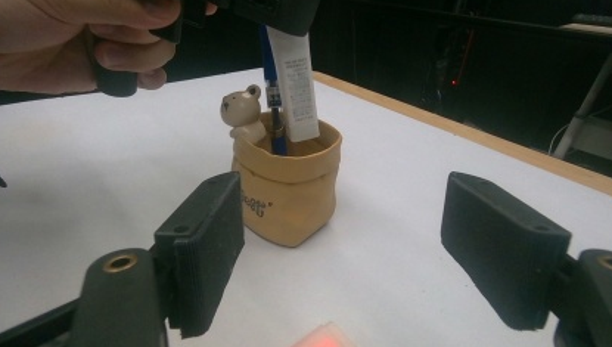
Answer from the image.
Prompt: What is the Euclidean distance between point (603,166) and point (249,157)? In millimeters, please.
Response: 1950 mm

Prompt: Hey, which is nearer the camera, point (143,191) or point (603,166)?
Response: point (143,191)

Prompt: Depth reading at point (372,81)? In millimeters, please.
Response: 1576 mm

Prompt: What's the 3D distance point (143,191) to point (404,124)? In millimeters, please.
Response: 337 mm

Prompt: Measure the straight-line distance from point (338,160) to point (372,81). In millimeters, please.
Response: 1456 mm

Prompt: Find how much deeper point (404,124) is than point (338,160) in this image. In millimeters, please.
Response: 224 mm

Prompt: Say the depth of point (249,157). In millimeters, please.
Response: 214 mm

